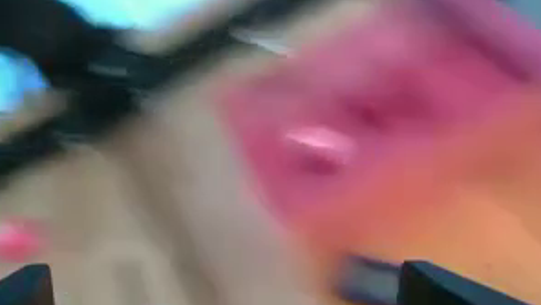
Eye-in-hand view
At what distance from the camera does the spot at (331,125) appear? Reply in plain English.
The distance between the lens and the spot at (331,125) is 60.7 centimeters.
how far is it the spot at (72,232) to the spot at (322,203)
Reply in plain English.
The spot at (72,232) and the spot at (322,203) sit about 27.6 centimeters from each other.
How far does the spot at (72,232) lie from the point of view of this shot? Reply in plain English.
The spot at (72,232) has a depth from the camera of 62.1 centimeters.
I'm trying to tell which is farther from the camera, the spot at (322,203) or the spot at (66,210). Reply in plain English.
Seen from the camera, of the spot at (322,203) and the spot at (66,210) the further one is the spot at (66,210).
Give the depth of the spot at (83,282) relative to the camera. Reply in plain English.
The camera is separated from the spot at (83,282) by 56.6 centimeters.
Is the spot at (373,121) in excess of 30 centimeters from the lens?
Yep
